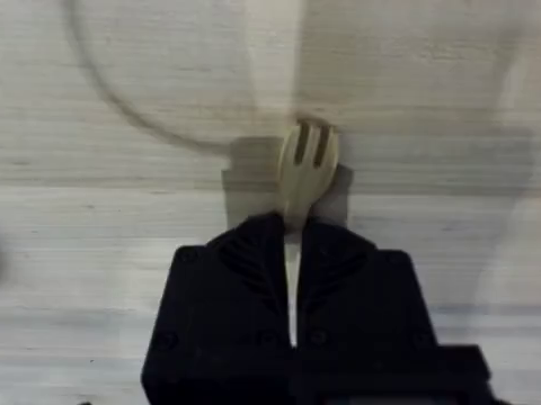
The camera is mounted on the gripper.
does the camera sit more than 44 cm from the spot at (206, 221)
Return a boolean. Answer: False
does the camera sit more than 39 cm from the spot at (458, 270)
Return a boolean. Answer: False
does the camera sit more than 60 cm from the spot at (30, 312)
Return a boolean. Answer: False
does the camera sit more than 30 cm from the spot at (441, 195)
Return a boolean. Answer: False
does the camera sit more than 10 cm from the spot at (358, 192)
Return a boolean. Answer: True
